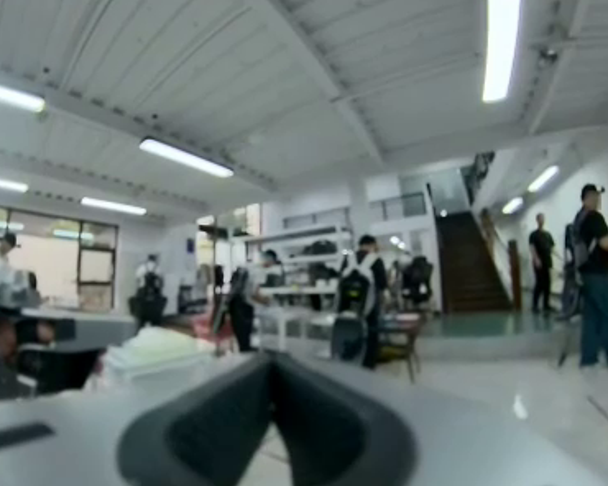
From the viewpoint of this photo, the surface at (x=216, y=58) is 164 cm away.
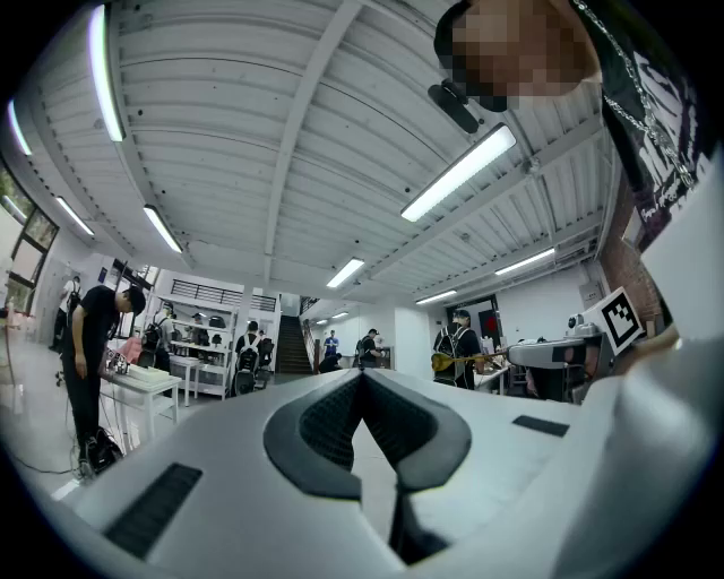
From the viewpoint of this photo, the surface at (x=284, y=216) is 218 cm away.
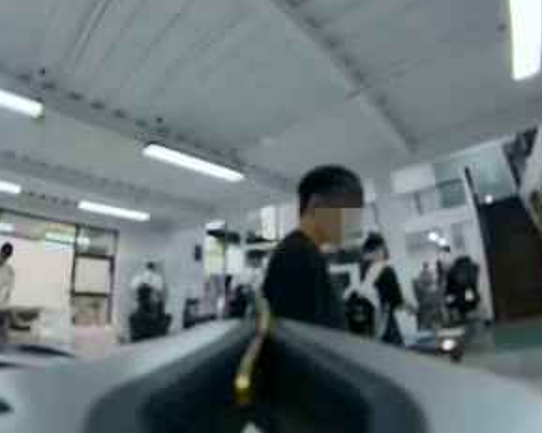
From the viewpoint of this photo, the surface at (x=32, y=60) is 166 cm away.
